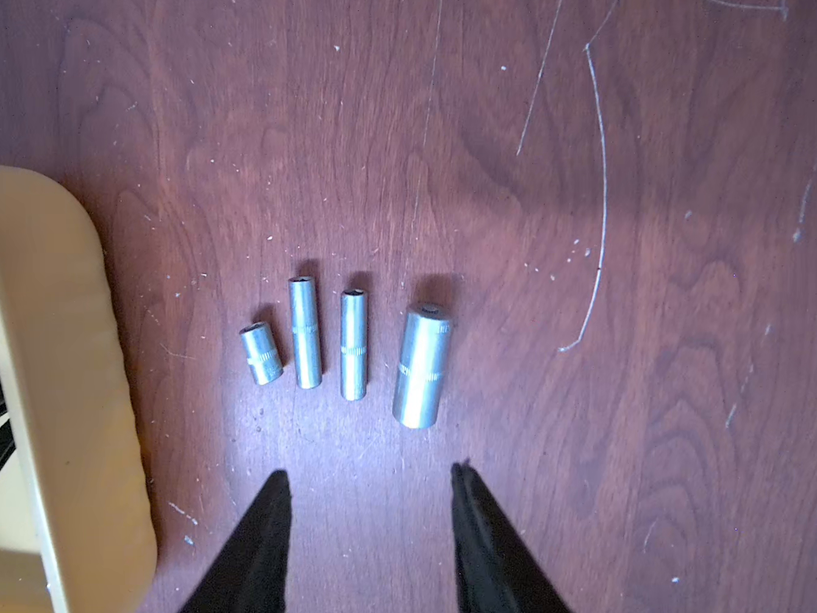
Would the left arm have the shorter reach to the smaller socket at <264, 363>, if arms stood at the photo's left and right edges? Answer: yes
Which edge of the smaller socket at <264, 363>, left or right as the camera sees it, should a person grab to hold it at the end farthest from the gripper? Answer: left
